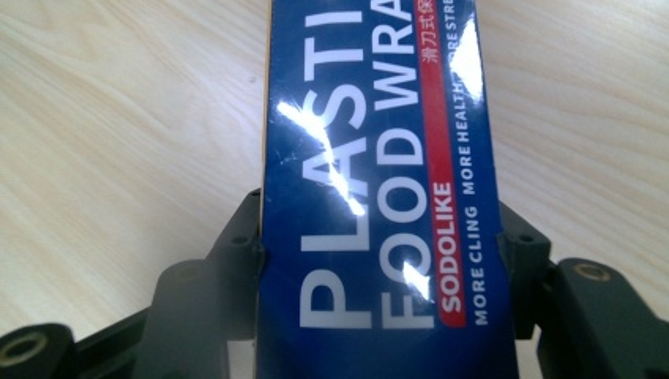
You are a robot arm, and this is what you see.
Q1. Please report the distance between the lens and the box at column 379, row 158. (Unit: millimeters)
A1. That's 68 millimeters.

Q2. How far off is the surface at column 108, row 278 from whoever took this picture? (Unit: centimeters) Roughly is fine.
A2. Close to 18 centimeters.

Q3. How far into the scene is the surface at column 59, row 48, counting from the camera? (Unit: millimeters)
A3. Its depth is about 207 millimeters.

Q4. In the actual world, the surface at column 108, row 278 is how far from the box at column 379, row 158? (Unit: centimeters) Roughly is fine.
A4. Best guess: 18 centimeters.

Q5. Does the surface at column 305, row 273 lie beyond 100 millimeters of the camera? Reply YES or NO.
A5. NO.

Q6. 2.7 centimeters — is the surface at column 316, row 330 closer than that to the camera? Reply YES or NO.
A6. NO.

